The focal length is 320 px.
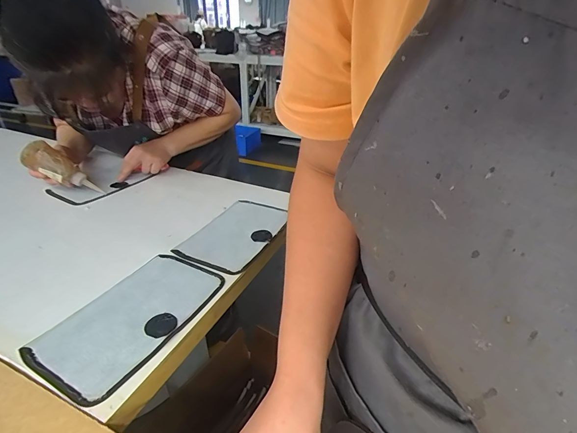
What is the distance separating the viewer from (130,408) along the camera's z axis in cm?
33.9

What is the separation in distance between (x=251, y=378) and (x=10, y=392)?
740 mm

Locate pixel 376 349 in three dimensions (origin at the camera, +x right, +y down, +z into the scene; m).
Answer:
(0.070, 0.105, 0.256)

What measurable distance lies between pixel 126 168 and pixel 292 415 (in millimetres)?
709

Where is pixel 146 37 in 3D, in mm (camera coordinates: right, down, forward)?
(-287, -361, 655)

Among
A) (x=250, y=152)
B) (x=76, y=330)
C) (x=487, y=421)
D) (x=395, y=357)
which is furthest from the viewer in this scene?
(x=250, y=152)

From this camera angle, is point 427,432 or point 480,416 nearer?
point 480,416

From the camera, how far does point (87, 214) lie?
657 millimetres

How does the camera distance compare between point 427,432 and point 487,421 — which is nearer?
point 487,421

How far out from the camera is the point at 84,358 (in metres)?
0.36

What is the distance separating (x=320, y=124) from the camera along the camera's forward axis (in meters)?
0.22

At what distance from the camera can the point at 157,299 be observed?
1.466 ft

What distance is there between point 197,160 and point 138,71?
0.30 metres

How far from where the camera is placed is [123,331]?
40.2 centimetres

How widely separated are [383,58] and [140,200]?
667 mm

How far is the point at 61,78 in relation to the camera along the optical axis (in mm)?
514

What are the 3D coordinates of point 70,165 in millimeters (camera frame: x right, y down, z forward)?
(-449, -105, 666)

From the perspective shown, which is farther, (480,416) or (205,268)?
(205,268)

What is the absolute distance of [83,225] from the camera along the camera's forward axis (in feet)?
2.05

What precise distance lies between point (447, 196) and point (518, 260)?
0.03m

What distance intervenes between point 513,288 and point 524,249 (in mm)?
14

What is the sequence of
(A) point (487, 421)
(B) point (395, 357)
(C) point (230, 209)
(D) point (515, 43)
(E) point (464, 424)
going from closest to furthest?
1. (D) point (515, 43)
2. (A) point (487, 421)
3. (E) point (464, 424)
4. (B) point (395, 357)
5. (C) point (230, 209)

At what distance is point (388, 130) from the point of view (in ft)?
0.46
